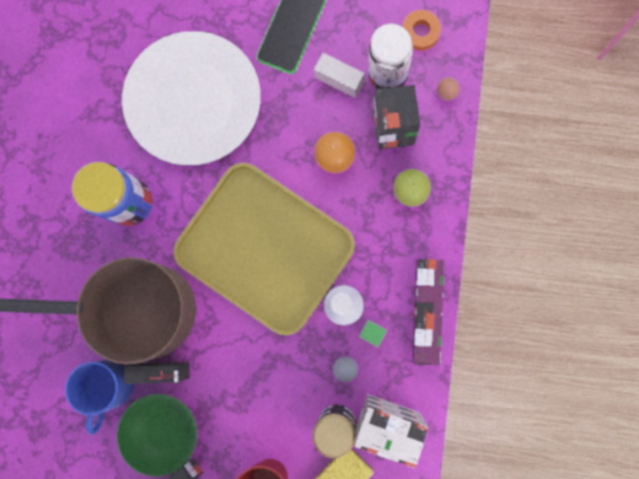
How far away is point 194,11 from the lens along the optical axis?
3.979 feet

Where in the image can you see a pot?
(119, 310)

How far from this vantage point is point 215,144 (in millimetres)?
1168

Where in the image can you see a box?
(428, 312)

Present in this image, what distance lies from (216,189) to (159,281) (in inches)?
7.47

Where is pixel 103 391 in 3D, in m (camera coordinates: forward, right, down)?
(1.137, -0.369, 0.261)

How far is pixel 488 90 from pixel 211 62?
103.9 cm

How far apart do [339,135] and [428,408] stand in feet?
1.614

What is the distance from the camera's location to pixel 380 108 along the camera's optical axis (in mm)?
1038

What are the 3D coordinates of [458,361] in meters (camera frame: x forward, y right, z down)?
(1.851, 0.405, 0.355)

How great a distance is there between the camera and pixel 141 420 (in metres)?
1.120

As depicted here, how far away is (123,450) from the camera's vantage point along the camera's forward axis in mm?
1087

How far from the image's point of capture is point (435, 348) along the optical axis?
1.071 meters

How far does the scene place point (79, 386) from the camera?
111.2 centimetres

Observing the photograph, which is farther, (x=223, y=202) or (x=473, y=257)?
(x=473, y=257)

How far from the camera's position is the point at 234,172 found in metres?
1.168

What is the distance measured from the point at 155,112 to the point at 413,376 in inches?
25.85
